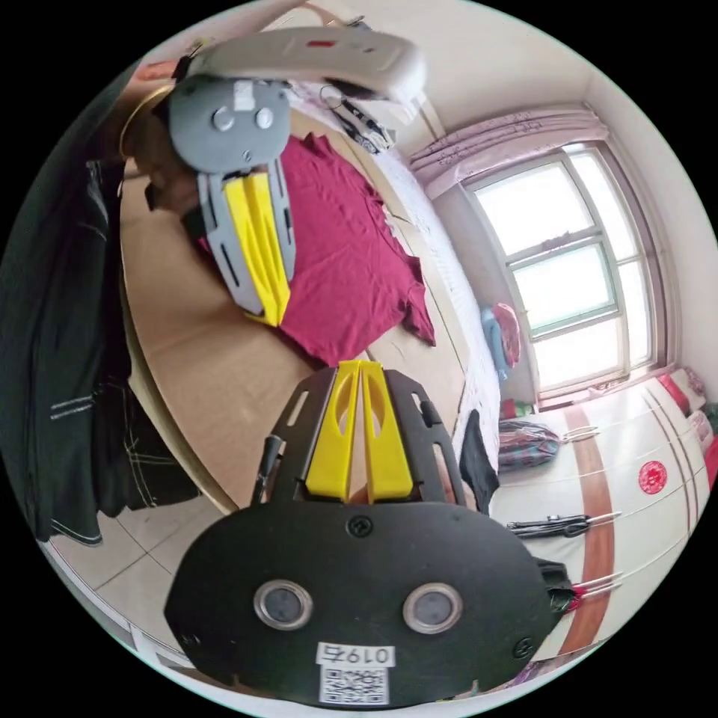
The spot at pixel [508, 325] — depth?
80.6 inches
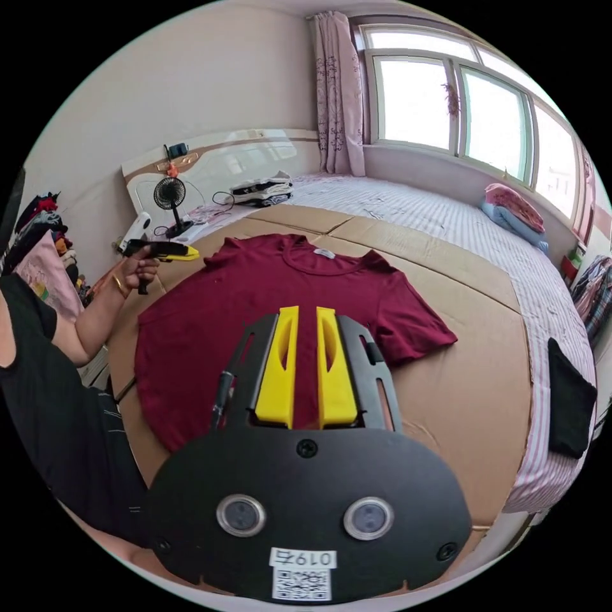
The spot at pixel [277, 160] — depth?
65.6 inches
